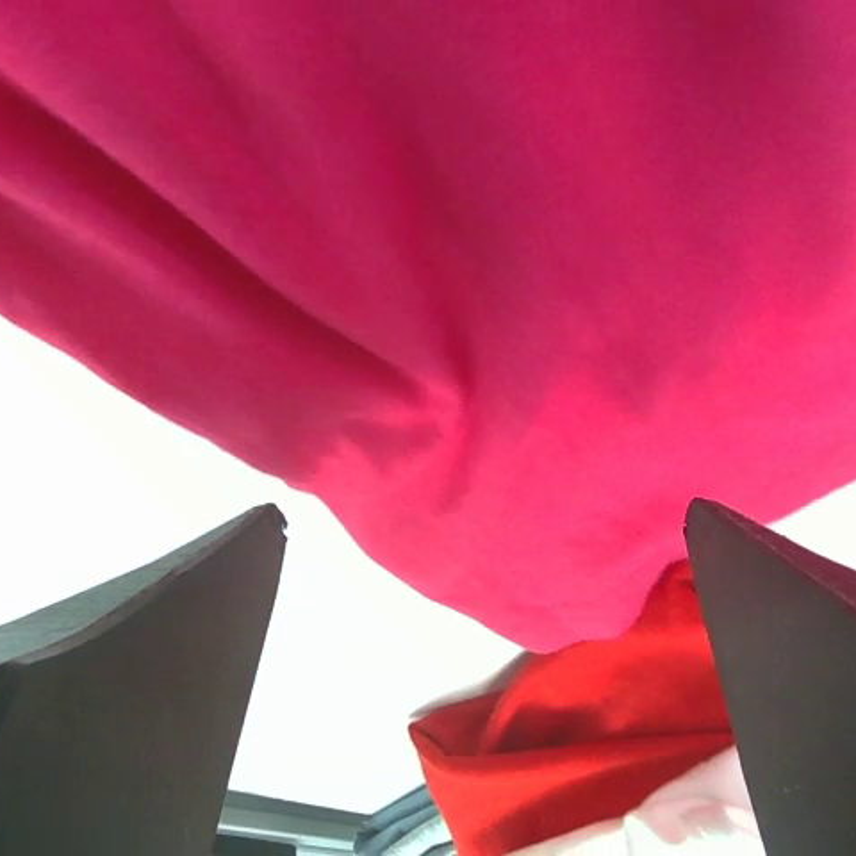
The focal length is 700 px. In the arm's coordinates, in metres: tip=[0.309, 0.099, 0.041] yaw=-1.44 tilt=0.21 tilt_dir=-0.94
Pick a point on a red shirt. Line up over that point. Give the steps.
Red shirt: pixel (576, 749)
Going straight down, the gripper lands at: (463, 437)
Offset right in the image ≈ 0.035 m
Offset up in the image ≈ -0.149 m
Image right, in the arm's axes = (cos(yaw), sin(yaw)) = (cos(-1.44), sin(-1.44)) = (0.130, -0.991)
Image up, in the arm's axes = (-sin(yaw), cos(yaw)) = (0.991, 0.130)
Move = offset right × image right + offset up × image up = 0.035 × (0.130, -0.991) + (-0.149) × (0.991, 0.130) = (-0.143, -0.054) m
Goal = tip + move = (0.309, 0.099) + (-0.143, -0.054) = (0.166, 0.045) m
Length of the move = √((-0.143)² + (-0.054)²) = 0.153 m
Lined up before the move (within 0.02 m)? 0.153 ≥ 0.02, so no
